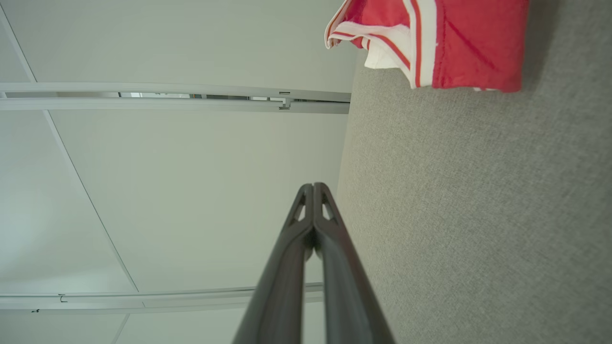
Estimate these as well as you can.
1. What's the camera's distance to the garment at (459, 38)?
13.3 centimeters
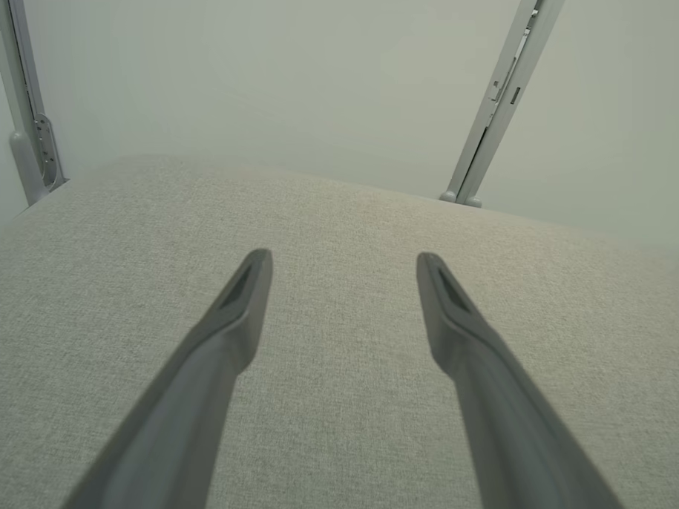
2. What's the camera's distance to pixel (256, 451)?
21.0 centimeters
